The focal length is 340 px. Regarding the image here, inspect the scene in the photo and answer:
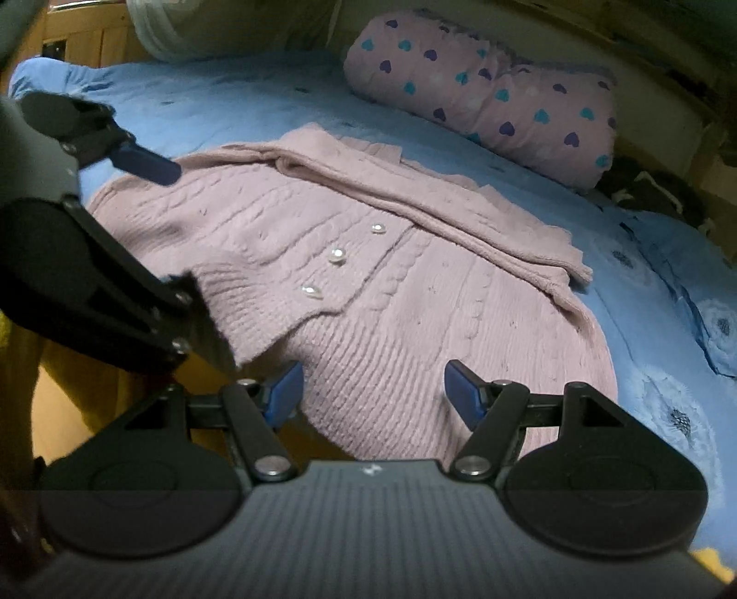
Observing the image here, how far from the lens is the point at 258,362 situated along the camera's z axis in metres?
0.148

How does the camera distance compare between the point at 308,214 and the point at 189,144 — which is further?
the point at 189,144

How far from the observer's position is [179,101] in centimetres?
57.3

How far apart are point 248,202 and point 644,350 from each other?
44.1 cm

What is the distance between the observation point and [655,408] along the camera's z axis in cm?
21.8

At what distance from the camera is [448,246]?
33.4cm

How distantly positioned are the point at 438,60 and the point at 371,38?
0.773ft

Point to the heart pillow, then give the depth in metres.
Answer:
(488, 97), 0.807 metres

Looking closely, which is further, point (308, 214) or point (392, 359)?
point (308, 214)

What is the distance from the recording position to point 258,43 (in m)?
1.115

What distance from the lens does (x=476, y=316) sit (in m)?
0.246

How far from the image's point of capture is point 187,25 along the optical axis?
76.7 centimetres

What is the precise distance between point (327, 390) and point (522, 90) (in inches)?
37.61

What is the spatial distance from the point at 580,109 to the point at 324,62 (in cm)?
127.6

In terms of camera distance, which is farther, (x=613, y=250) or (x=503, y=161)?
(x=503, y=161)

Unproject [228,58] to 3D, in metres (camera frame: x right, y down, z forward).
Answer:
(-0.571, -0.889, 1.036)

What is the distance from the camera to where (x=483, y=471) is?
0.055m

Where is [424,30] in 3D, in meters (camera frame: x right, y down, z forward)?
(0.153, -0.797, 0.846)
